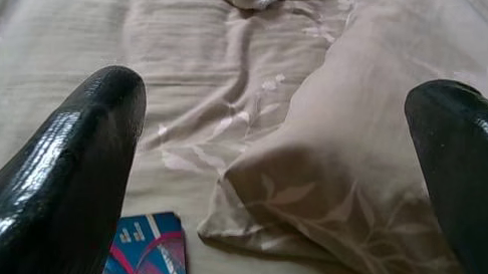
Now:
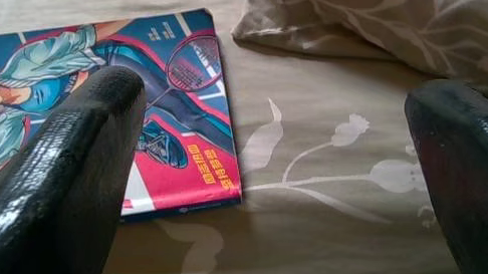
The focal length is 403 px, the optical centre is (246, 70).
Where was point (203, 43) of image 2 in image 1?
[170, 246]
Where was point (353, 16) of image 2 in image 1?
[303, 225]
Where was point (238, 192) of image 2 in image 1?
out of view
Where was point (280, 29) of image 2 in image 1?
[242, 231]
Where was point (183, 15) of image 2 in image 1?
[153, 216]
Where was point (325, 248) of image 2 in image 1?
out of view
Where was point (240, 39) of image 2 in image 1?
[205, 237]
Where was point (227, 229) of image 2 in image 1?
out of view
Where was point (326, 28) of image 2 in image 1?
[284, 228]
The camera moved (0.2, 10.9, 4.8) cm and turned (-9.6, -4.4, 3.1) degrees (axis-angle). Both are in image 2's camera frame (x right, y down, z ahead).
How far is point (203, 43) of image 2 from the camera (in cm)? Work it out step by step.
In image 1: (170, 246)
Lens distortion: small
Without the rotation = (170, 246) rotated by (9.6, 4.4, -3.1) degrees = (212, 172)
Shift in y = 172 - 43 = 129 px
Pixels from centre = 172 - 70 = 102 px
Depth = (focal length × move down - pixels from centre × move ahead) / shift = (403 × 10.9 - 102 × 4.8) / 129 = (4392.7 - 489.6) / 129 = 3903.1 / 129 = 30.3 cm
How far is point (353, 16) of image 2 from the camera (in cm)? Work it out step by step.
In image 1: (303, 225)
Lens distortion: small
Without the rotation = (303, 225) rotated by (9.6, 4.4, -3.1) degrees = (338, 149)
Shift in y = 149 - 16 = 133 px
Pixels from centre = 149 - 70 = 79 px
Depth = (focal length × move down - pixels from centre × move ahead) / shift = (403 × 10.9 - 79 × 4.8) / 133 = (4392.7 - 379.2) / 133 = 4013.5 / 133 = 30.2 cm
